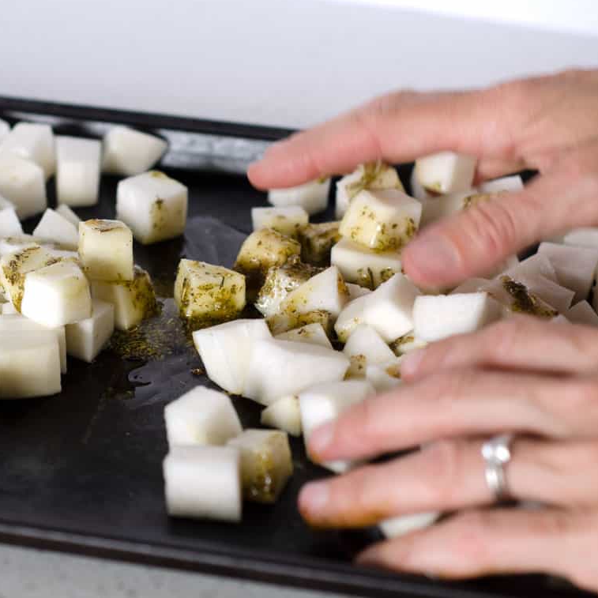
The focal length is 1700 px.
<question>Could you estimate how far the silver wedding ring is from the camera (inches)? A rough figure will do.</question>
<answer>Roughly 18 inches.</answer>
